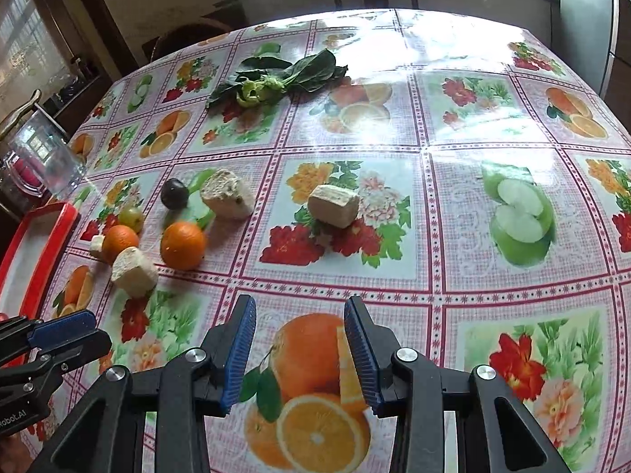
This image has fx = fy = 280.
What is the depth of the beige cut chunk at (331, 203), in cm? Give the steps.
True size ≈ 3.1 cm
Edge pixels: (309, 196), (357, 213)
Size in pixels = √((357 − 309)² + (213 − 196)²) = 51 px
Depth = focal length × true size / size in pixels = 280 × 3.1 / 51 = 17.0 cm
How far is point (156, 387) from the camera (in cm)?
6.6
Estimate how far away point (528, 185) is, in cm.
14.0
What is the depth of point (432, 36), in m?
0.263
